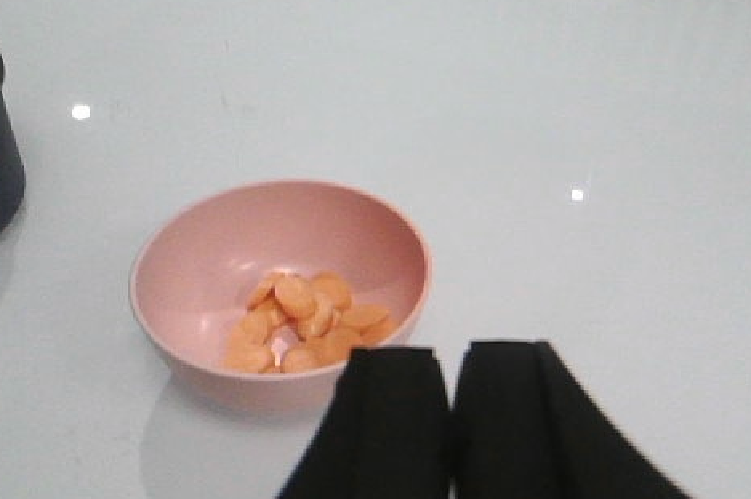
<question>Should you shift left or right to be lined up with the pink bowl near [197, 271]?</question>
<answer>left</answer>
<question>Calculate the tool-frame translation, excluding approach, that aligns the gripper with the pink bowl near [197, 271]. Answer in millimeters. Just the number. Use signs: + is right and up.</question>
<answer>[-121, -105]</answer>
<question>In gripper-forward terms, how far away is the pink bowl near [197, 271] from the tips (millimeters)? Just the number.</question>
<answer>254</answer>
